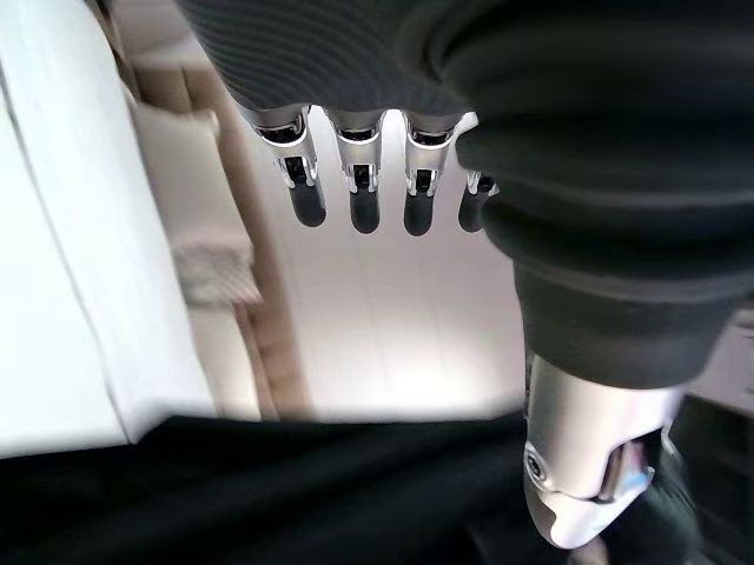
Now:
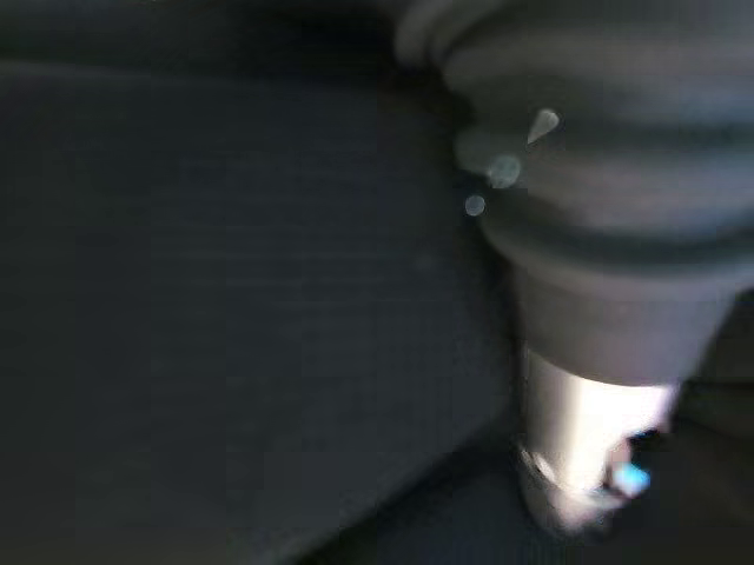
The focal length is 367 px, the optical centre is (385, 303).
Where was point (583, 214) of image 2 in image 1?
moved
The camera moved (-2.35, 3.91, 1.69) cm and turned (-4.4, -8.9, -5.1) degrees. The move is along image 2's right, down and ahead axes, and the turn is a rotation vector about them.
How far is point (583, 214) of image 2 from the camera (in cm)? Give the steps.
Match in image 1: it moved, so can't triangulate
Depth by eye ≈ 9.6 cm
